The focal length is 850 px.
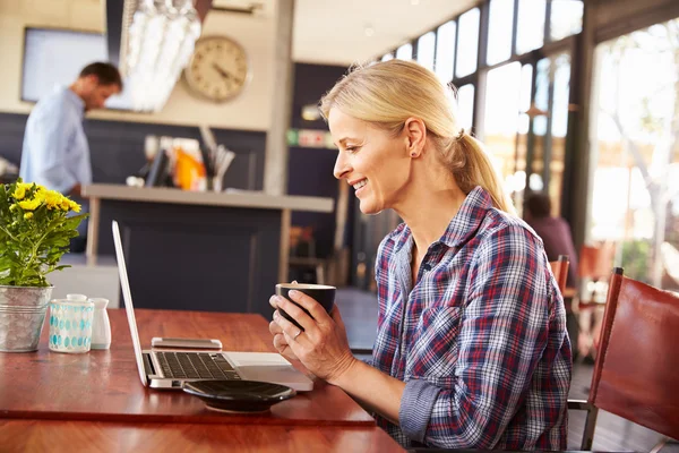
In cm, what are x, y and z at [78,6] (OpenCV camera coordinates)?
(-245, -207, 803)

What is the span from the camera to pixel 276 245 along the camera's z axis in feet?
14.3

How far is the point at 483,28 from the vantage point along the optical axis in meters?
9.16

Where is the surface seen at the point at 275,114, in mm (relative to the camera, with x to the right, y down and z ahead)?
(-539, -940, 7199)

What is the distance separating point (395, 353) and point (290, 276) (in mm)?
10536

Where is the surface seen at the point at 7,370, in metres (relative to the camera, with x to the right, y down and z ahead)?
(-0.48, 0.21, 1.24)

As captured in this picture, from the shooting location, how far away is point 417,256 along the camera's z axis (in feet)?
5.36

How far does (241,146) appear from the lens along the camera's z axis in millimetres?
8109

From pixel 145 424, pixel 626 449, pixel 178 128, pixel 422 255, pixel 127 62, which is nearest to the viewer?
pixel 145 424

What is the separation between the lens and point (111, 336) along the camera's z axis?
1647 millimetres

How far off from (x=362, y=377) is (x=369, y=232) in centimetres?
1175

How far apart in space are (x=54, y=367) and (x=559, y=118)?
6369mm

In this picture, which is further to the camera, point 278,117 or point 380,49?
point 380,49

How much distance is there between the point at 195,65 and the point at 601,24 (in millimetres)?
3681

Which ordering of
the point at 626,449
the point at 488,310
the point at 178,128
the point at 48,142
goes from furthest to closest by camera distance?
the point at 178,128 > the point at 48,142 > the point at 626,449 > the point at 488,310

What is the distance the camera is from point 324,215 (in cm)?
1384

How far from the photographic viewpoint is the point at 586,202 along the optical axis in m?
6.98

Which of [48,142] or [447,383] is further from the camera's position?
[48,142]

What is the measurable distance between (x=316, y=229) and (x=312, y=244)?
32.3 inches

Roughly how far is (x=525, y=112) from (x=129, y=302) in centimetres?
592

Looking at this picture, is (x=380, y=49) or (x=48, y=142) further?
(x=380, y=49)

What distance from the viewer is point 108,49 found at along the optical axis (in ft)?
21.0

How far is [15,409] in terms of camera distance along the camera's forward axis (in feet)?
3.22
